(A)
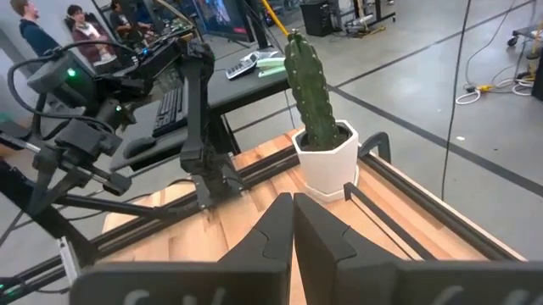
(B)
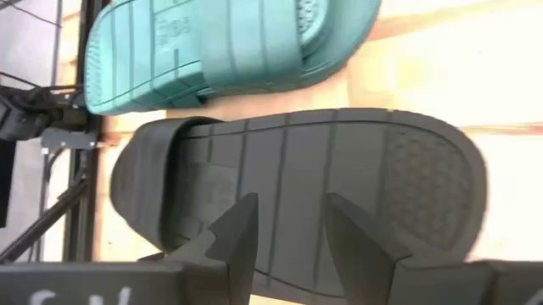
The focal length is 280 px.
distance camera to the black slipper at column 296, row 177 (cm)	16.1
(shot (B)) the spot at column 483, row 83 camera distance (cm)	29.9
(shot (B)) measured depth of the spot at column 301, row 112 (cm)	16.5
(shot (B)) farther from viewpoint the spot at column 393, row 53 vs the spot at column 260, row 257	spot at column 393, row 53
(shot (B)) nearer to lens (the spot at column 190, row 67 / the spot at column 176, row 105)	spot at column 190, row 67
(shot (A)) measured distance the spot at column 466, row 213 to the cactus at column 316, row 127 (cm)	137.9
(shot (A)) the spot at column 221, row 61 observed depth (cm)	136.8
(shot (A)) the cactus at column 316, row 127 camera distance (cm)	56.8
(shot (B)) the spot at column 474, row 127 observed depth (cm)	30.0
